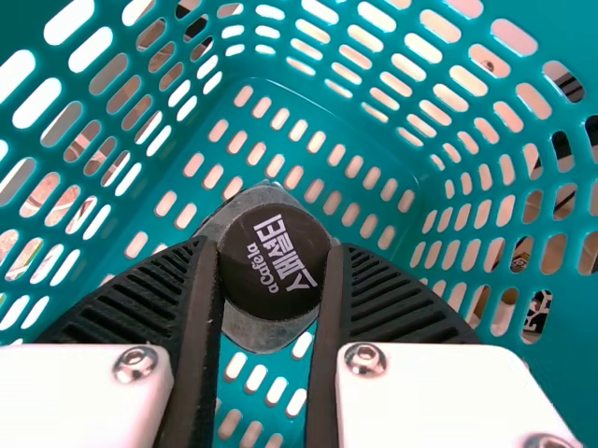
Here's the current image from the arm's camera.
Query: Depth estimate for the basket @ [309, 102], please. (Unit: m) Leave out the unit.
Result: 0.310
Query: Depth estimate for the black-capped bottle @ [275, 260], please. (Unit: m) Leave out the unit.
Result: 0.120
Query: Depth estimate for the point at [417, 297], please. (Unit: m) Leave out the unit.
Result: 0.094
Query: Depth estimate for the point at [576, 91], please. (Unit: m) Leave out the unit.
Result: 0.191
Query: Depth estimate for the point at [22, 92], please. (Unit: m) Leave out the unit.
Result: 0.144
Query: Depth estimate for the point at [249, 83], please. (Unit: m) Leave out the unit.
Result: 0.305
